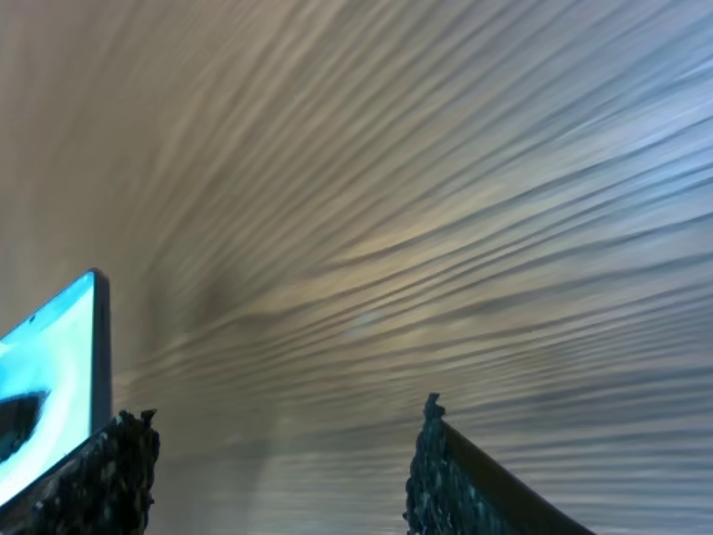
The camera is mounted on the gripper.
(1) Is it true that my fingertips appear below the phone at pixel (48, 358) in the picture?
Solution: yes
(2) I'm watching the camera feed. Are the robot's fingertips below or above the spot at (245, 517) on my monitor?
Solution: above
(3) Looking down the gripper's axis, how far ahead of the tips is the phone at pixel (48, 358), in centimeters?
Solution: 8 cm
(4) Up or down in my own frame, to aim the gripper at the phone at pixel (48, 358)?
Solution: down
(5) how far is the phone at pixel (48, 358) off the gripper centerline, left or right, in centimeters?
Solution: left 9 cm
